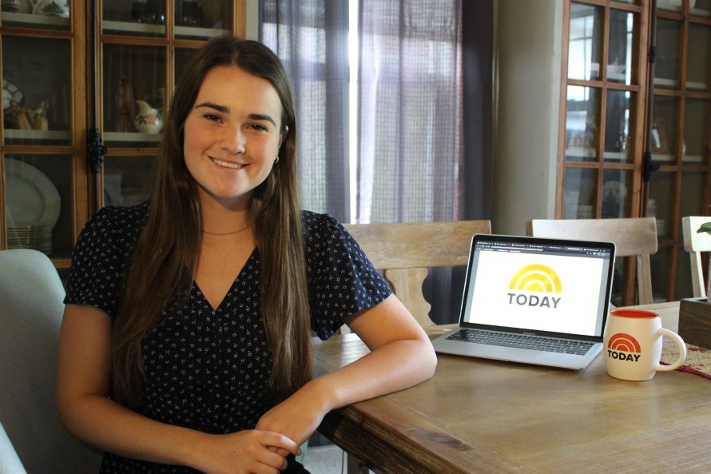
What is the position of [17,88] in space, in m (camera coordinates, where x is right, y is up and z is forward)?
(-0.97, 0.43, 2.03)

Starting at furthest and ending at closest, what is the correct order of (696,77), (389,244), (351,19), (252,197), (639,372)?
(696,77) → (351,19) → (389,244) → (252,197) → (639,372)

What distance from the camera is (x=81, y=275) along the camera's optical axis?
1.13 meters

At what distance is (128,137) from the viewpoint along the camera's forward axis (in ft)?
7.08

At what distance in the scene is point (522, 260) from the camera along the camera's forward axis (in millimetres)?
1326

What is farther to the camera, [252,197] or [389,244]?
[389,244]

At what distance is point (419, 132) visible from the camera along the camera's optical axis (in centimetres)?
286

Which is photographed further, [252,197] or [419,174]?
[419,174]

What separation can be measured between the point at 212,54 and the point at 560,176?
2.07 m

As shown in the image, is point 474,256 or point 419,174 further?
point 419,174

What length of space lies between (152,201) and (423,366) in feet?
1.77

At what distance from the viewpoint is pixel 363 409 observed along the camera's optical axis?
95cm

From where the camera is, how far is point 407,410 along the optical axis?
0.93m

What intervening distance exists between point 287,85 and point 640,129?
230 centimetres

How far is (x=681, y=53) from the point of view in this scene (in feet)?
10.4

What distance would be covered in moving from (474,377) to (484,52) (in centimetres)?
213

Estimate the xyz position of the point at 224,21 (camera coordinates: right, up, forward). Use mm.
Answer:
(-415, 682, 2232)

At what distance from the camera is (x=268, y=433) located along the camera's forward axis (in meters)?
0.96

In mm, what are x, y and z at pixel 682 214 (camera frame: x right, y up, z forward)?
(1553, 106, 3294)

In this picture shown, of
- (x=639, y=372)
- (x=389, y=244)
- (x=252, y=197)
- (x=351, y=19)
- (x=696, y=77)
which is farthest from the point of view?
(x=696, y=77)

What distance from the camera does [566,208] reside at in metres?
2.98

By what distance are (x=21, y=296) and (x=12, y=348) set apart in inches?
3.5

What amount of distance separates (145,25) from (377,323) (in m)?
1.41
